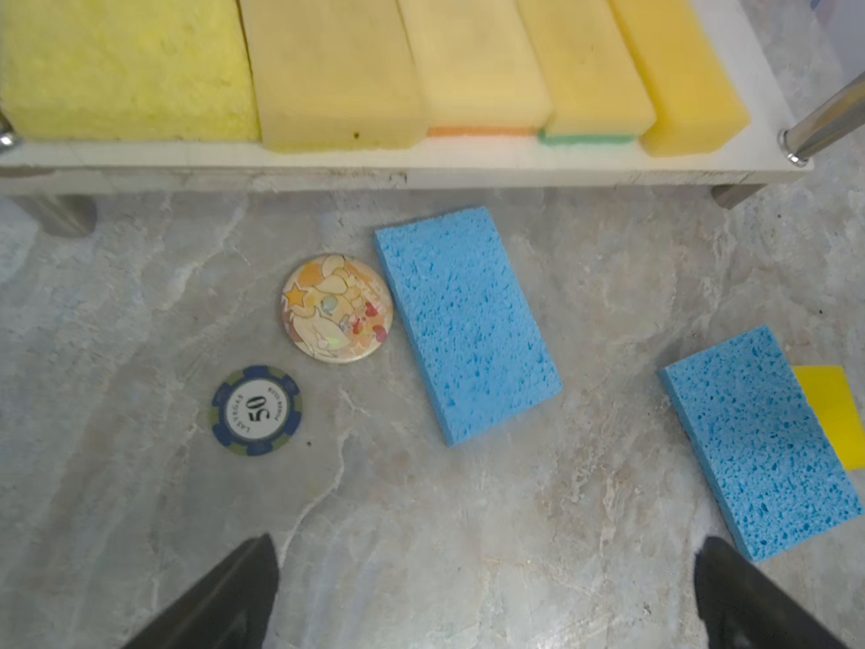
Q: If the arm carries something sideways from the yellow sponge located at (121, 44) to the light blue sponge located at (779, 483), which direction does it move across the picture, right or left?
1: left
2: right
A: 2
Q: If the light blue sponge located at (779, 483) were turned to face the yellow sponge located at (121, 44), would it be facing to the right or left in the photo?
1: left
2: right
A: 1
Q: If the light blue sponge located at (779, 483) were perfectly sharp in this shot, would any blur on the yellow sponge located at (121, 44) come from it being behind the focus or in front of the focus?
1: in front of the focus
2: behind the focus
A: 1
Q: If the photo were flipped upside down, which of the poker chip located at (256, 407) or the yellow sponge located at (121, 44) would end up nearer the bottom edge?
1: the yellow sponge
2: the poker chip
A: 1
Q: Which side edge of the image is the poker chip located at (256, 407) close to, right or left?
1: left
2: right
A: 1
